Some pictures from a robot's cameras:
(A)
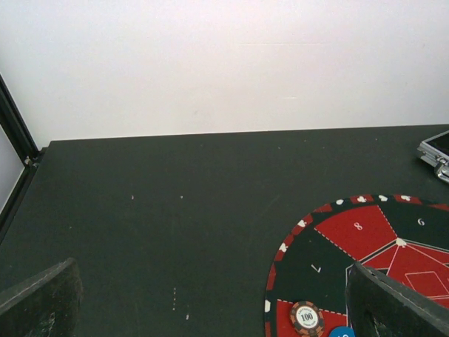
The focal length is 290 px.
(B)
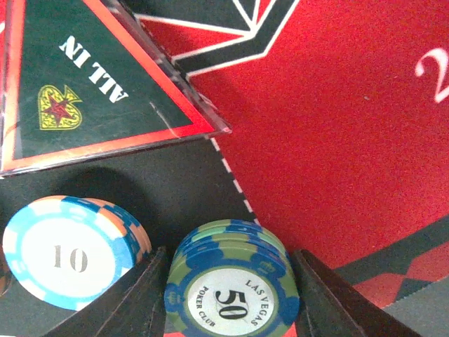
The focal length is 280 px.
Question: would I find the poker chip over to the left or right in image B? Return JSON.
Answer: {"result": "left"}

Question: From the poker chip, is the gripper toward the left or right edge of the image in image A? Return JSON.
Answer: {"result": "left"}

